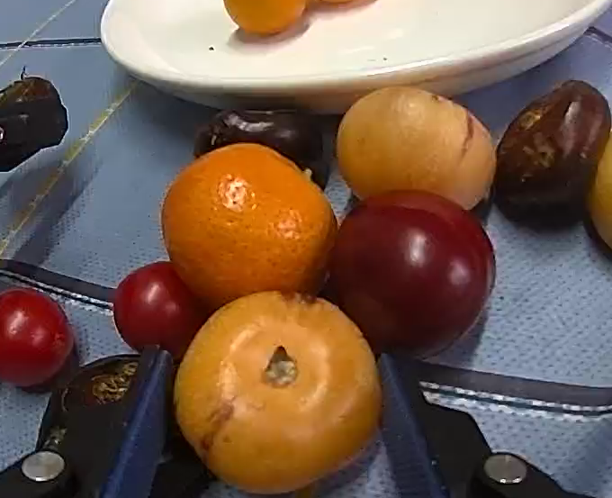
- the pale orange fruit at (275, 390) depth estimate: 106 mm
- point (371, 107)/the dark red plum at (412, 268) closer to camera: the dark red plum at (412, 268)
